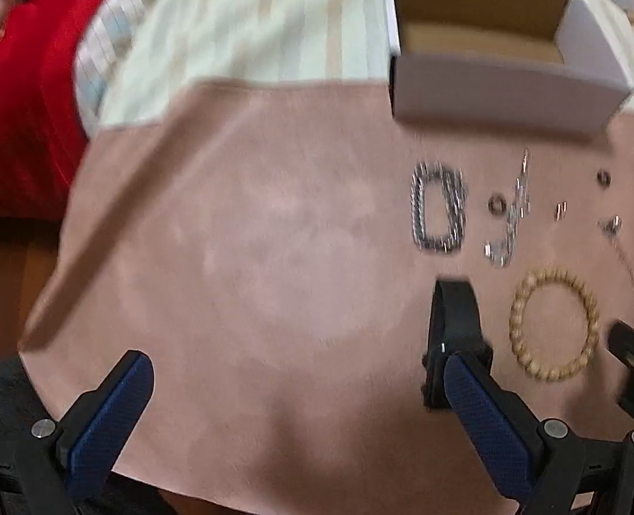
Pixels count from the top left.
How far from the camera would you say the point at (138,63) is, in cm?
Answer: ~29.8 cm
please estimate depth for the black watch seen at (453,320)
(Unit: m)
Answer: ~0.173 m
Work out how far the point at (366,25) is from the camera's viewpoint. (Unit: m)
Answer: ~0.269 m
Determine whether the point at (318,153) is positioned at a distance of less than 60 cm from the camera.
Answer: Yes
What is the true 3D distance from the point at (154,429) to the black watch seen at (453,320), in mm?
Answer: ~216 mm
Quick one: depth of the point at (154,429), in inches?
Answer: ~8.6 in
